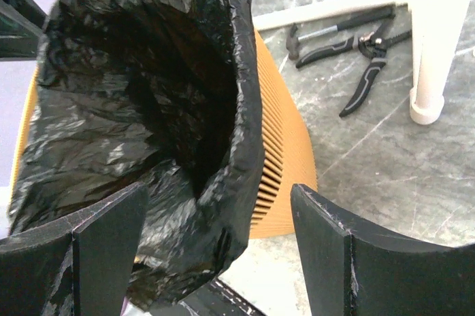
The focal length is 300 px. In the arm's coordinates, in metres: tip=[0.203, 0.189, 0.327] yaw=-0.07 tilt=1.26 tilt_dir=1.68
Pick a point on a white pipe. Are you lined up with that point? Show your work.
White pipe: pixel (444, 5)
Spot straight below the gripper: (338, 231)
Offset right in the picture ≈ 0.128 m
Offset up in the picture ≈ 0.129 m
Picture right, in the arm's axes = (cos(yaw), sin(yaw)) = (cos(-0.07), sin(-0.07)) = (0.998, -0.070)
Picture up, in the arm's axes = (-sin(yaw), cos(yaw)) = (0.070, 0.998)
Move = offset right × picture right + offset up × picture up = 0.128 × (0.998, -0.070) + 0.129 × (0.070, 0.998) = (0.137, 0.120) m
New position = tip + move = (0.203, 0.189) + (0.137, 0.120) = (0.340, 0.309) m
Distance to move = √(0.137² + 0.120²) = 0.182 m
Lined up (within 0.02 m)? 0.182 ≥ 0.02, so no
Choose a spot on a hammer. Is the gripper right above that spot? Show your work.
Hammer: pixel (374, 15)
Spot straight below the gripper: (338, 231)
Offset right in the picture ≈ 0.097 m
Offset up in the picture ≈ 0.323 m
Picture right, in the arm's axes = (cos(yaw), sin(yaw)) = (cos(-0.07), sin(-0.07)) = (0.998, -0.070)
Picture up, in the arm's axes = (-sin(yaw), cos(yaw)) = (0.070, 0.998)
Move = offset right × picture right + offset up × picture up = 0.097 × (0.998, -0.070) + 0.323 × (0.070, 0.998) = (0.119, 0.316) m
New position = tip + move = (0.203, 0.189) + (0.119, 0.316) = (0.322, 0.505) m
Distance to move = √(0.119² + 0.316²) = 0.338 m
Lined up (within 0.02 m)? 0.338 ≥ 0.02, so no
